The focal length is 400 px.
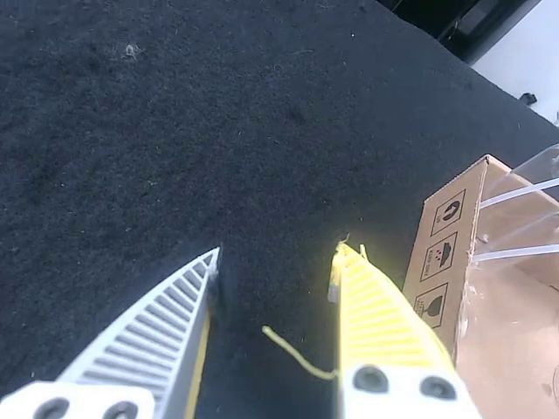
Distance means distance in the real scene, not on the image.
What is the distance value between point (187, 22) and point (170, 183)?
0.380 ft

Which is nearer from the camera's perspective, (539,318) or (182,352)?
(182,352)

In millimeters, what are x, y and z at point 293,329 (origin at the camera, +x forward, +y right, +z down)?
(180, 11, 57)

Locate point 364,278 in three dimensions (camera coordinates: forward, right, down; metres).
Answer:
(0.118, 0.028, 0.022)

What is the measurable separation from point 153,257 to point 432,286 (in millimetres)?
126

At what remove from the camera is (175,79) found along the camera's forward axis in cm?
22.2

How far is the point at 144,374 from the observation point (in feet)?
0.28

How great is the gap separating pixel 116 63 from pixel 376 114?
16.5 cm

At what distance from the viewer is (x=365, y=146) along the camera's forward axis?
0.831 ft

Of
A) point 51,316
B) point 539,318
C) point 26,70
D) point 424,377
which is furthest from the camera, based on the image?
point 539,318

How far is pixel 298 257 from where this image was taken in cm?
19.8

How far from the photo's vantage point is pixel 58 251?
0.524 ft

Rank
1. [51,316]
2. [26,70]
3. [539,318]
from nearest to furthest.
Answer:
[51,316] → [26,70] → [539,318]

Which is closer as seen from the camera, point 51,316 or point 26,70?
point 51,316

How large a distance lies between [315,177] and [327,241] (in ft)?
0.13

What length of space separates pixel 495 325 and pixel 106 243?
209mm

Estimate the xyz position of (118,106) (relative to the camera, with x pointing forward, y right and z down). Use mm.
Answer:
(201, -76, -49)

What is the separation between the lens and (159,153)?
19.7 cm

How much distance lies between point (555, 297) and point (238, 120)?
22.6cm

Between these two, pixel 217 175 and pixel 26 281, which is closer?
pixel 26 281

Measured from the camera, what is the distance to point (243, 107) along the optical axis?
0.756 feet

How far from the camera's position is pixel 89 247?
165 mm

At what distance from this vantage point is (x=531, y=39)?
109.6cm
